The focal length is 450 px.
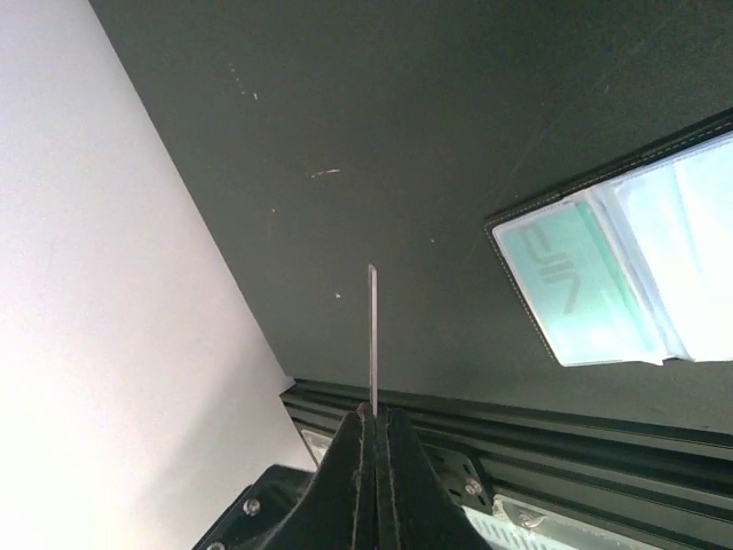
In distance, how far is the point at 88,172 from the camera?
0.619 m

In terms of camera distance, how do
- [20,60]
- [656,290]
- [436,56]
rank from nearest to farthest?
[656,290]
[436,56]
[20,60]

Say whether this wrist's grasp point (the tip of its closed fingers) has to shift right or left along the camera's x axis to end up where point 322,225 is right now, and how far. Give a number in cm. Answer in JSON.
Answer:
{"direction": "left", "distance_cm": 3.9}

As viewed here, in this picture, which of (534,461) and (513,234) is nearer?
(513,234)

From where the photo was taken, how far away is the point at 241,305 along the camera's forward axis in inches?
28.11

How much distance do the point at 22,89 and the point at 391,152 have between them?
1.866 ft

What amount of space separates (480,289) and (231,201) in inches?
13.52

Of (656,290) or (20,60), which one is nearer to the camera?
(656,290)

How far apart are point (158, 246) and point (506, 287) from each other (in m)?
0.542

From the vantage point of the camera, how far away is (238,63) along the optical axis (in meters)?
0.395

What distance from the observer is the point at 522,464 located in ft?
1.173

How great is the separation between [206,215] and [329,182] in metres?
0.305

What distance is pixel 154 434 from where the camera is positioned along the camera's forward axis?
2.052 ft

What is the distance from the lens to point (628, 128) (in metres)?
0.197

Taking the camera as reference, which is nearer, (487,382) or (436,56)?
(436,56)

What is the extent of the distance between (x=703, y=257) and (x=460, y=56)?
15.2 centimetres

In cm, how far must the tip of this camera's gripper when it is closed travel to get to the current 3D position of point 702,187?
17.0

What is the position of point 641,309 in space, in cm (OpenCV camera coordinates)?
(13.6, 1.6, 21.6)

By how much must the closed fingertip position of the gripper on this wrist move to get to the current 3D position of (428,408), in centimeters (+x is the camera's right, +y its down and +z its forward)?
(6.1, 9.2, 32.8)

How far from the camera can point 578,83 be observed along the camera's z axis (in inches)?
8.02

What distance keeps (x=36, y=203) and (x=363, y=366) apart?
48.0cm

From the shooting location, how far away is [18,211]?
0.570 meters

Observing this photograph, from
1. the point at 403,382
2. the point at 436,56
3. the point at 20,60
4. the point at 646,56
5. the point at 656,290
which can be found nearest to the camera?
the point at 646,56

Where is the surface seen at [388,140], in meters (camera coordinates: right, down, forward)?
(0.018, -0.093, 0.306)

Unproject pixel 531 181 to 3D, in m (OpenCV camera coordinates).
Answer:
(0.092, -0.052, 0.243)

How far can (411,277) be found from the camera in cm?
35.5

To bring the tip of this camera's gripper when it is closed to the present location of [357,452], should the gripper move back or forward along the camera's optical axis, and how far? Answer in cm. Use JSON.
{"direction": "back", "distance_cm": 2.6}
